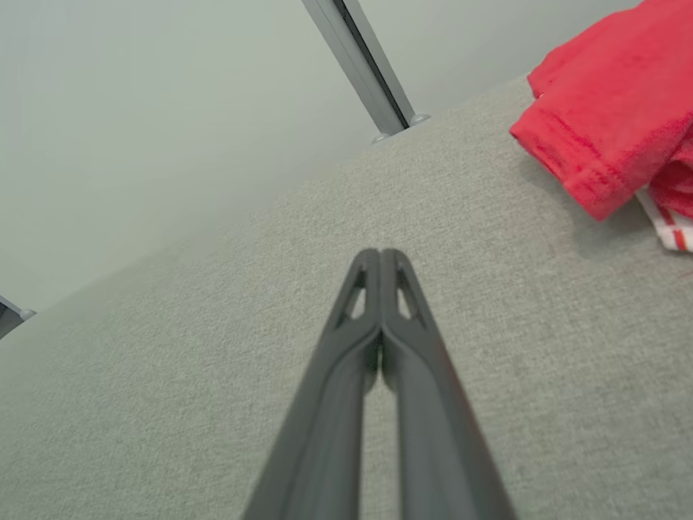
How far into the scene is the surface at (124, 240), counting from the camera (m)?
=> 0.928
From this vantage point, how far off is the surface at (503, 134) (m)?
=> 0.293
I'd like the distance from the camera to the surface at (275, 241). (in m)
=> 0.356
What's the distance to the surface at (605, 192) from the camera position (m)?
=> 0.158
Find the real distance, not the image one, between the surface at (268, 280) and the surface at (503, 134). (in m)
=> 0.194
